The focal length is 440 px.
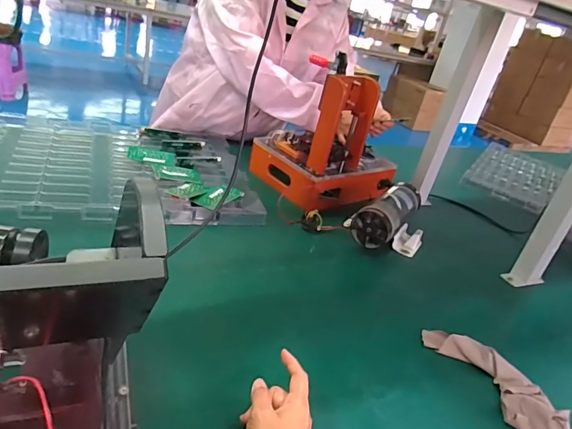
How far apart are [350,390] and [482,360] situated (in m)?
0.23

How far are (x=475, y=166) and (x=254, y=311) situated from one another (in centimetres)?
114.3

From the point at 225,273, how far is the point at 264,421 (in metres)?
0.33

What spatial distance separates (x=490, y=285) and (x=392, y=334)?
343 mm

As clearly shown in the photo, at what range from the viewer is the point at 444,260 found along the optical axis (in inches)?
36.17

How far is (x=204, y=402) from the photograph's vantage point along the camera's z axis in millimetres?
524

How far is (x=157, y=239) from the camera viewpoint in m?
0.17

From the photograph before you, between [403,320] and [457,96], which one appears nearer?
[403,320]

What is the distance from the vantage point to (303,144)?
3.381 ft

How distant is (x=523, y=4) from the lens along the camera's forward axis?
24.30 inches

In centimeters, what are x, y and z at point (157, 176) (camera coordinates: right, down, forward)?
(-27.9, -8.2, 93.6)

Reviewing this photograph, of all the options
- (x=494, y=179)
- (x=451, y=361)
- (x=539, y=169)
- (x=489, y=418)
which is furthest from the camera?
(x=539, y=169)

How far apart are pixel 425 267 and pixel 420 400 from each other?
0.36 meters

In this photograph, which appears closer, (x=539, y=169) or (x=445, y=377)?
(x=445, y=377)

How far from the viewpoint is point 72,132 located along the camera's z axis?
107.1cm

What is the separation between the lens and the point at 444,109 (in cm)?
107.2

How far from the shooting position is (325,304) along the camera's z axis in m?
0.74

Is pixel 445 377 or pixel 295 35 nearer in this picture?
pixel 445 377

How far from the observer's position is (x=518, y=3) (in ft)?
2.03

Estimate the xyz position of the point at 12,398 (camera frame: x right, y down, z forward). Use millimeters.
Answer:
(-179, 120, 285)

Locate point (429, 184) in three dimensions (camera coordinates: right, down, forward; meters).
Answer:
(0.371, -0.079, 1.142)

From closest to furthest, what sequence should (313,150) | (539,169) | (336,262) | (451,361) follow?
(451,361)
(336,262)
(313,150)
(539,169)

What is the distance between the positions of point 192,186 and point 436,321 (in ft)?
1.78
